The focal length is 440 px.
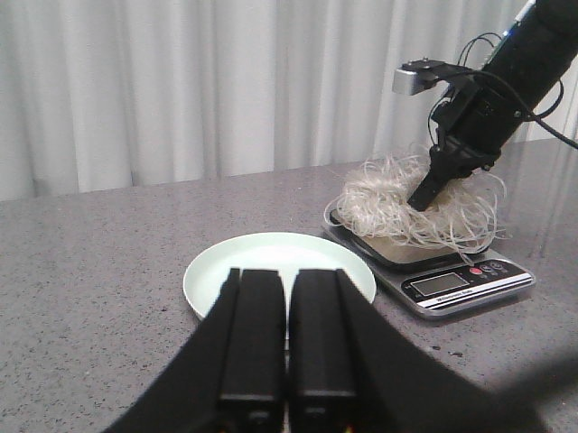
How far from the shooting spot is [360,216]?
481 mm

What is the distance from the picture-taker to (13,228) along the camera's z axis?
1.818 ft

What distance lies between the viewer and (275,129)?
789mm

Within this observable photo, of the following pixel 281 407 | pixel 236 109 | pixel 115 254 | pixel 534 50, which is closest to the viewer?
pixel 281 407

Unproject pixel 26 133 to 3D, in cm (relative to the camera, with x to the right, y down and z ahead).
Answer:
(-38.1, -9.2, 64.8)

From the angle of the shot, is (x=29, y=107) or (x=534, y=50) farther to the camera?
(x=29, y=107)

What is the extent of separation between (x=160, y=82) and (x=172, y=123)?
0.064 m

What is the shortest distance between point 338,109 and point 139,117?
359 millimetres

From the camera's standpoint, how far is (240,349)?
8.0 cm

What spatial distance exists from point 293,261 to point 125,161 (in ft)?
1.182

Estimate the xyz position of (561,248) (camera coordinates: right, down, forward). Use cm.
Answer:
(33.6, 6.4, 55.3)

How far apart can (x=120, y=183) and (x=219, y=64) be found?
0.250 m

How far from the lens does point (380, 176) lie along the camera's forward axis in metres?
0.489

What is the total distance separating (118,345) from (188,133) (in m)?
0.413

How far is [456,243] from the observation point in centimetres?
46.5

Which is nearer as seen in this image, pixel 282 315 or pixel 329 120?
pixel 282 315

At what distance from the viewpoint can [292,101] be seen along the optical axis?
2.649 ft

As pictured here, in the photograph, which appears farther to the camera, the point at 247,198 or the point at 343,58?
the point at 343,58

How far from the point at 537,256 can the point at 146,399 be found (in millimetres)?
564

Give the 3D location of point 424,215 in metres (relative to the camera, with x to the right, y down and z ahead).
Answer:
(0.139, 0.019, 0.457)

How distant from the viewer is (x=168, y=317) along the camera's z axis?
40.0 centimetres

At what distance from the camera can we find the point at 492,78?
0.383 meters

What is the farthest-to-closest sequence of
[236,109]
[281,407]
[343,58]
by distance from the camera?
[343,58] → [236,109] → [281,407]
